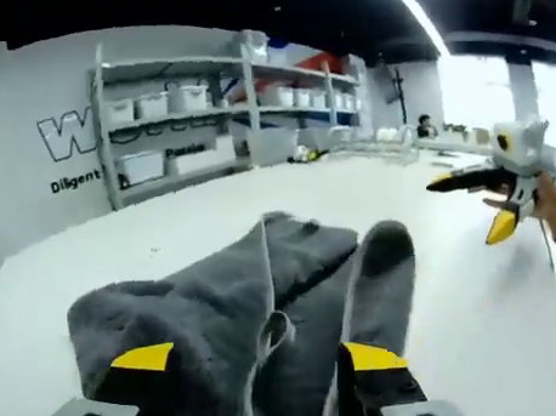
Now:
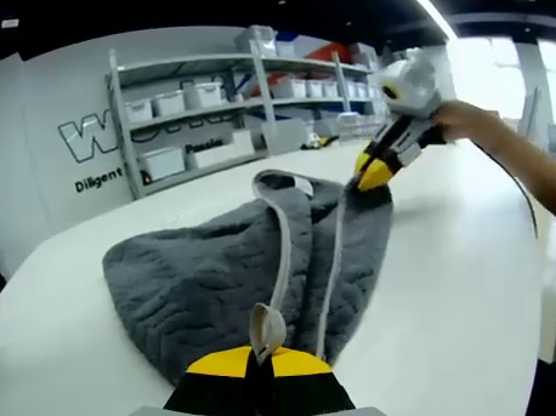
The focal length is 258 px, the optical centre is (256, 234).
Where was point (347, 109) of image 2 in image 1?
[334, 120]
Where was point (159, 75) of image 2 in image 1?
[145, 75]
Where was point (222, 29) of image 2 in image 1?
[214, 31]
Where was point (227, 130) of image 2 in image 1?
[210, 135]
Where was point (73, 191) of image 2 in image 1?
[48, 191]
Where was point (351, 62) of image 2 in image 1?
[341, 73]
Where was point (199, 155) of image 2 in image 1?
[180, 161]
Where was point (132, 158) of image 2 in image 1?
[111, 160]
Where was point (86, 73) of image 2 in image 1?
[70, 67]
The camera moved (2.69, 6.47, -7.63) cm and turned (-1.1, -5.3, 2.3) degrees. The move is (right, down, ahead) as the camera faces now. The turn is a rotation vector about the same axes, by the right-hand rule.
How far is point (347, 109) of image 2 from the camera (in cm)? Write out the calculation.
Same point in image 1: (334, 120)
Lens distortion: too large to triangulate
Estimated depth ≈ 338.1 cm
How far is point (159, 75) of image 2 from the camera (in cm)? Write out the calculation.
Same point in image 1: (145, 75)
Lens distortion: too large to triangulate
Estimated depth ≈ 225.5 cm
